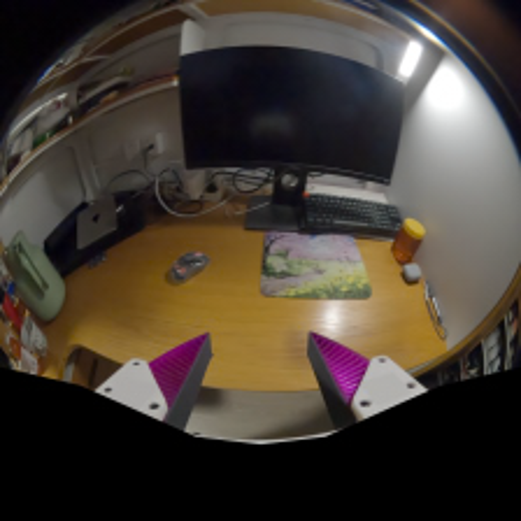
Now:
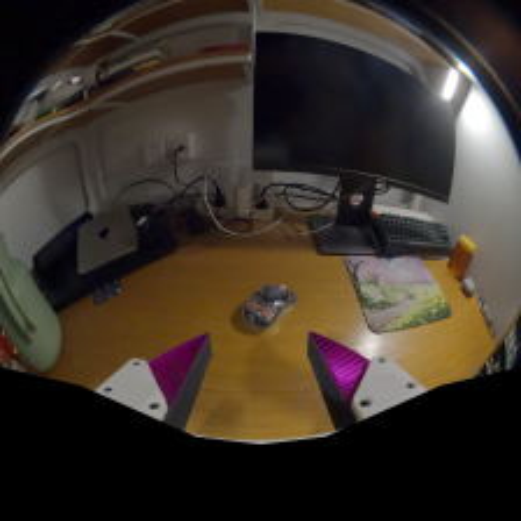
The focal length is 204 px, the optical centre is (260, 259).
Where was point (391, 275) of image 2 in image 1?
[307, 250]
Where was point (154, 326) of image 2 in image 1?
[121, 280]
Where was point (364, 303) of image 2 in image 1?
[264, 271]
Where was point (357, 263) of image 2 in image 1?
[275, 238]
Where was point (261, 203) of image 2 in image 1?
[209, 188]
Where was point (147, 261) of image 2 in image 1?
[123, 237]
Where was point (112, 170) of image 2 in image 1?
[103, 165]
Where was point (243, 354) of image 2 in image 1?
[166, 298]
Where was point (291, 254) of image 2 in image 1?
[222, 230]
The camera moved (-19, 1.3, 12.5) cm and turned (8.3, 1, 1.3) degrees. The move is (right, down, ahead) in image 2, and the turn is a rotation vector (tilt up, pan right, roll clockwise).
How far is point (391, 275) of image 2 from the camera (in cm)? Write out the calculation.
In image 1: (307, 250)
Lens distortion: too large to triangulate
Depth ≈ 39.8 cm
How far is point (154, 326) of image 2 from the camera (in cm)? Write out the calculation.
In image 1: (121, 280)
Lens distortion: too large to triangulate
Depth ≈ 29.5 cm
